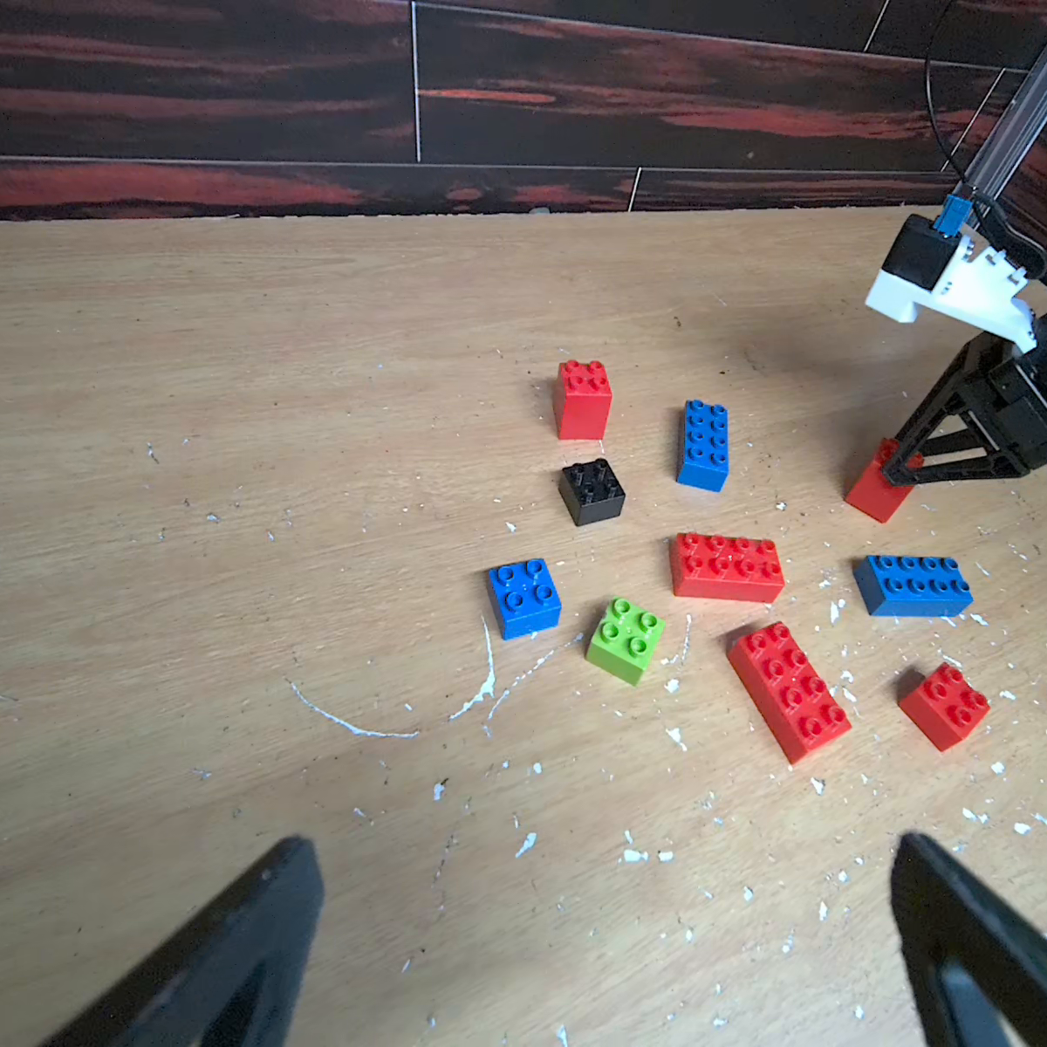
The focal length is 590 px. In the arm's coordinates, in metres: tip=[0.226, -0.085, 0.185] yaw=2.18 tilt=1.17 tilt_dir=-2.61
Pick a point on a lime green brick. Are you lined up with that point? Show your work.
Lime green brick: pixel (626, 639)
Spot straight below the gripper: (505, 973)
Error right in the image ≈ 0.050 m
Error up in the image ≈ 0.132 m
Image right, in the arm's axes = (cos(yaw), sin(yaw)) = (cos(2.18), sin(2.18)) = (-0.572, 0.820)
Image up, in the arm's axes = (-sin(yaw), cos(yaw)) = (-0.820, -0.572)
Move = error right × image right + error up × image up = 0.050 × (-0.572, 0.820) + 0.132 × (-0.820, -0.572) = (-0.137, -0.035) m
Goal = tip + move = (0.226, -0.085) + (-0.137, -0.035) = (0.089, -0.120) m
Length of the move = √((-0.137)² + (-0.035)²) = 0.141 m
Lined up (within 0.02 m)? 0.141 ≥ 0.02, so no
